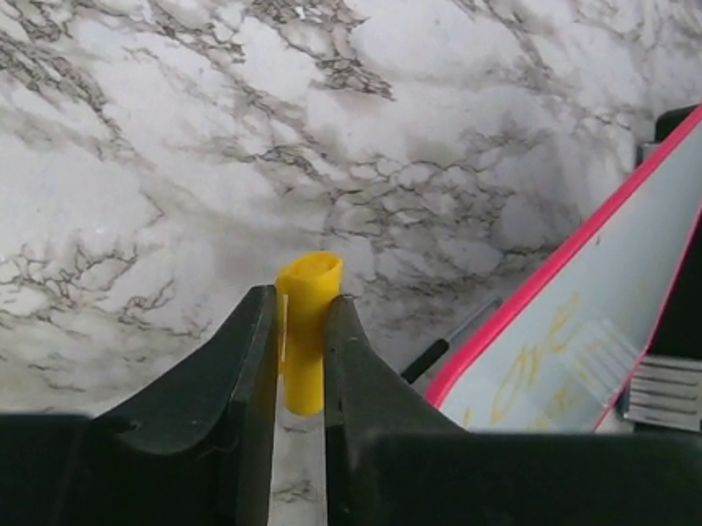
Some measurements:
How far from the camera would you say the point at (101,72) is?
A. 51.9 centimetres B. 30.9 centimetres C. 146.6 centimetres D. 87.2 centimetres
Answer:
B
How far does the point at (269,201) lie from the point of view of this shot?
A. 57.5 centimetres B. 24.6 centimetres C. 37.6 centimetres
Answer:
C
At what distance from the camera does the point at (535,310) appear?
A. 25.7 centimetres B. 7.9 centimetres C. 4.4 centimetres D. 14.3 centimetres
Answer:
A
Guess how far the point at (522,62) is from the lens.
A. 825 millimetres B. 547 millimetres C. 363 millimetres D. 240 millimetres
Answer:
B
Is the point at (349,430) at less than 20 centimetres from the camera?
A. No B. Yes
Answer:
B
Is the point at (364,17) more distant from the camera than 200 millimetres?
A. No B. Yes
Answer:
B
